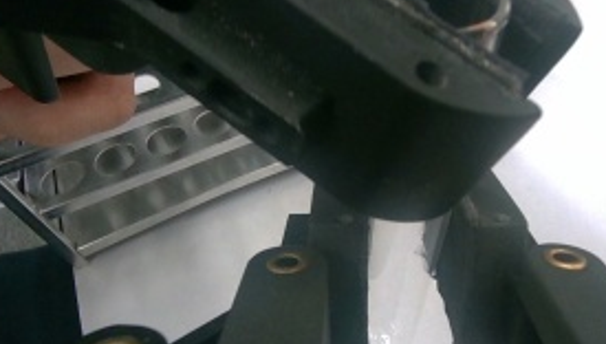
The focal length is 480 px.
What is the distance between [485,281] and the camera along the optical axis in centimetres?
7.7

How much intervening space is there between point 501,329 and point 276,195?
0.182 meters

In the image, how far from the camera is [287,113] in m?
0.067

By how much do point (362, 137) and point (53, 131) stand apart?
9.8 centimetres

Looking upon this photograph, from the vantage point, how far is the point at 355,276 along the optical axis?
0.080 metres

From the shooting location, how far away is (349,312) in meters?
0.082

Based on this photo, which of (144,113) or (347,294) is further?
(144,113)

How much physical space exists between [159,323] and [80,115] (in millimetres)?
117

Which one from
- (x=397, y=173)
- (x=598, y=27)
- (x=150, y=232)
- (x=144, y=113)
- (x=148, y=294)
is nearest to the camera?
(x=397, y=173)

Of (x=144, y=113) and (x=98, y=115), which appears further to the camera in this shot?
(x=144, y=113)

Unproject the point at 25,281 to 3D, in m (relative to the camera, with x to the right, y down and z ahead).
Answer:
(-0.163, 0.065, 0.301)

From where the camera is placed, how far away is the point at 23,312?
28.3cm

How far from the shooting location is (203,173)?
0.813 ft

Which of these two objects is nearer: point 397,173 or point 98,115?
point 397,173

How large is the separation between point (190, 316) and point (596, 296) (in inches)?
7.27

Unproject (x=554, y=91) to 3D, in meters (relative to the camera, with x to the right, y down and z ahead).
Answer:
(0.151, -0.049, 0.273)

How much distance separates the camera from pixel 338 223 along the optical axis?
81 millimetres

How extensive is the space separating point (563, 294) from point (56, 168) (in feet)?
0.735

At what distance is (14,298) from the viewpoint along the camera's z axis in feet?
0.958

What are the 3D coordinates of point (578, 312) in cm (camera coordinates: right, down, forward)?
(3.7, 1.9, 5.9)

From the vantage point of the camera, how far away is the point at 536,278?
0.220 feet

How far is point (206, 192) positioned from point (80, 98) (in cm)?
11.8

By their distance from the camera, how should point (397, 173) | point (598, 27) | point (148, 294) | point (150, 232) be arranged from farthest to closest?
point (598, 27)
point (150, 232)
point (148, 294)
point (397, 173)
